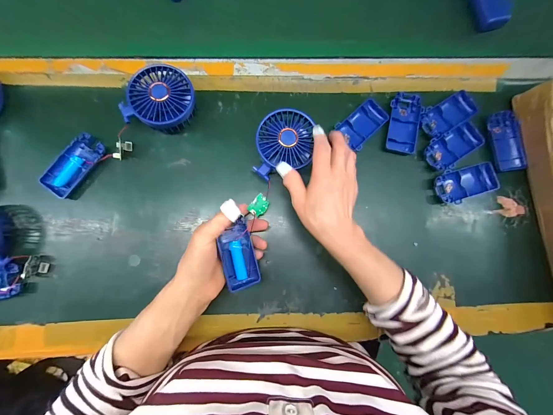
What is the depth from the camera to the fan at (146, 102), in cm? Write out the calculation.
Edges: (182, 71), (62, 198)
Real size across the line of sight ~ 24.4 cm
Size in the image = sqrt((182 - 62)**2 + (198 - 71)**2) = 175 px
Focal length ~ 250 px
Distance from the camera = focal length * real size / size in the image = 250 * 24.4 / 175 = 34.9 cm
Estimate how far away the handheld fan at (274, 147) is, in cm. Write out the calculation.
Edges: (296, 109), (231, 292)
Real size across the line of sight ~ 26.4 cm
Size in the image = sqrt((296 - 231)**2 + (292 - 109)**2) = 194 px
Distance from the camera = focal length * real size / size in the image = 250 * 26.4 / 194 = 34.0 cm
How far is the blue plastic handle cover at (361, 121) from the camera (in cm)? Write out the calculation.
Edges: (385, 111), (350, 146)
Real size across the line of sight ~ 7.7 cm
Size in the image = sqrt((385 - 350)**2 + (146 - 111)**2) = 49 px
Distance from the camera = focal length * real size / size in the image = 250 * 7.7 / 49 = 39.3 cm
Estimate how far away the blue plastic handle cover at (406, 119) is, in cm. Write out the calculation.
Edges: (408, 93), (399, 153)
Real size across the line of sight ~ 9.4 cm
Size in the image = sqrt((408 - 399)**2 + (153 - 93)**2) = 61 px
Distance from the camera = focal length * real size / size in the image = 250 * 9.4 / 61 = 38.5 cm
